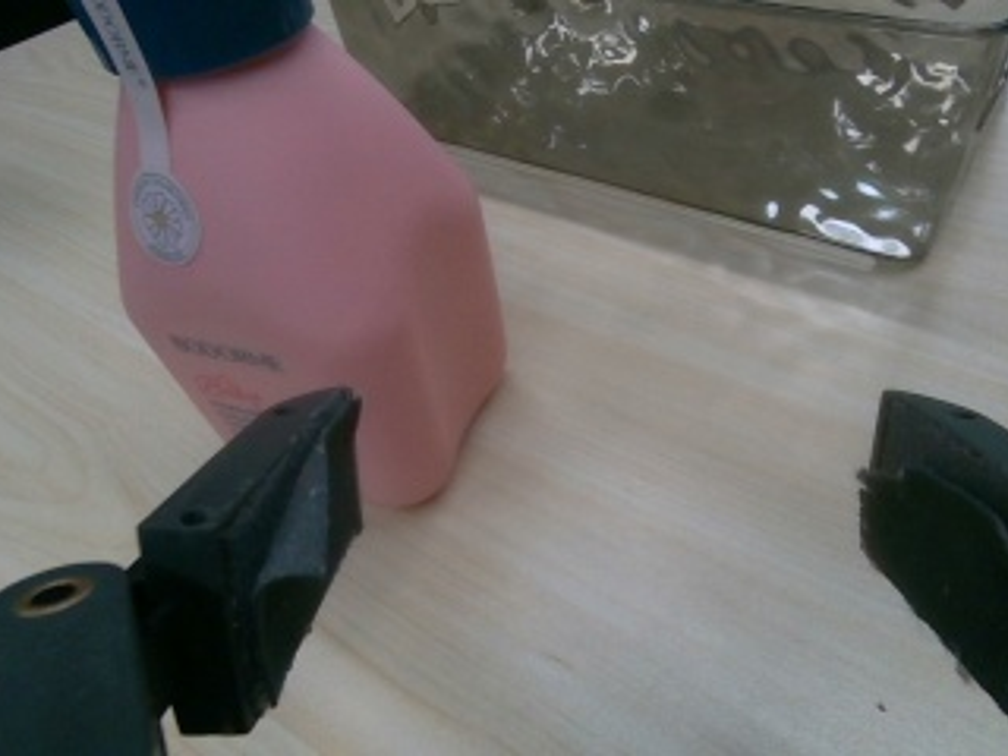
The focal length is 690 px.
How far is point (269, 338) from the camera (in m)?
0.137
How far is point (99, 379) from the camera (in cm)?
23.5
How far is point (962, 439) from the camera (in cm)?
7.8
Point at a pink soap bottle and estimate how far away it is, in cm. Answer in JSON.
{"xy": [303, 259], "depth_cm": 12.9}
